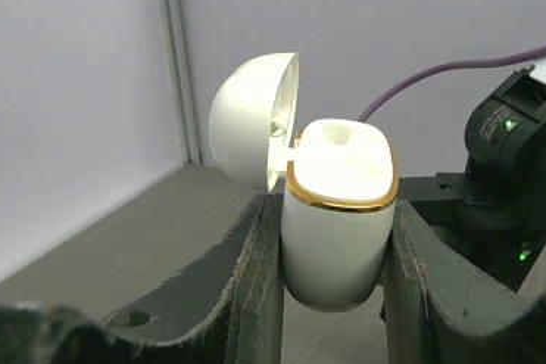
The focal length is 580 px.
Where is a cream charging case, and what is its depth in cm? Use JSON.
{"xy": [337, 171], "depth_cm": 11.2}
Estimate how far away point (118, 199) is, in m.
0.93
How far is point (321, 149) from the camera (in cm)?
11.9
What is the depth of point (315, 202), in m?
0.10
